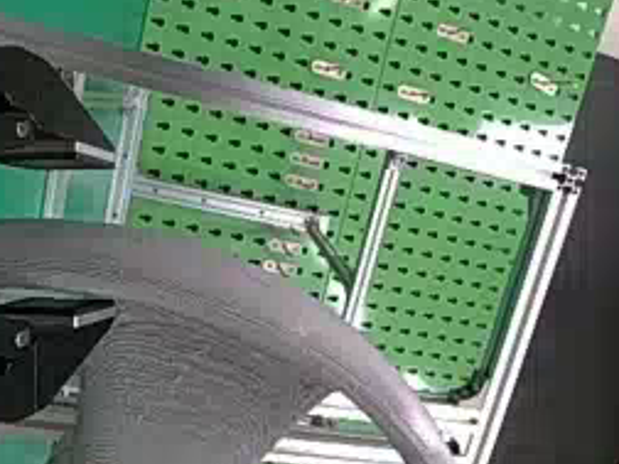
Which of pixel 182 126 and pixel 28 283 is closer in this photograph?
pixel 28 283

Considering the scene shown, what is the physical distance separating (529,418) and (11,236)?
1671 millimetres

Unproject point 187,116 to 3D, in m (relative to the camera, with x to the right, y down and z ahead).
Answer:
(-0.252, -0.241, 1.112)

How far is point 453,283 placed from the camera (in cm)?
129.3

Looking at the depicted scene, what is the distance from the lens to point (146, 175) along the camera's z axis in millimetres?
1123

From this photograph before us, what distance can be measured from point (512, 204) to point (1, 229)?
1.269 m

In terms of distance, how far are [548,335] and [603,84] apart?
2.272ft

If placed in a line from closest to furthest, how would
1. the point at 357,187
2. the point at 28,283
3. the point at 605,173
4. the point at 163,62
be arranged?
the point at 28,283 < the point at 163,62 < the point at 357,187 < the point at 605,173

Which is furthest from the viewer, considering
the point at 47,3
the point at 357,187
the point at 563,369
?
the point at 563,369

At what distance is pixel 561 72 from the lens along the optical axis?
1.223 m

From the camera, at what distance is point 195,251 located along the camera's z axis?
15.2 centimetres

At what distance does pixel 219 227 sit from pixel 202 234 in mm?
41

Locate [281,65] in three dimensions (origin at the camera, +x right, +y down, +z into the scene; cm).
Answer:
(-5.9, -35.3, 112.2)

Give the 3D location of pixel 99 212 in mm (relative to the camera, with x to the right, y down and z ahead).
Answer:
(-413, -39, 1058)

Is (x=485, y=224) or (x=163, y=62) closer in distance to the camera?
(x=163, y=62)

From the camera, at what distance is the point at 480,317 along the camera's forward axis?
132.6 centimetres

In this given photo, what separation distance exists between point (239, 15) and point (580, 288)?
3.768 feet

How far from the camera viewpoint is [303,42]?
112.0cm

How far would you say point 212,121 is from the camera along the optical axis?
112.1 cm

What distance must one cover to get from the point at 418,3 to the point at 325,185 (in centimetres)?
44.3

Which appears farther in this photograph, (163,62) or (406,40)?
(406,40)

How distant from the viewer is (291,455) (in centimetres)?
38.4

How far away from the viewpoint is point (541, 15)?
1.186 meters
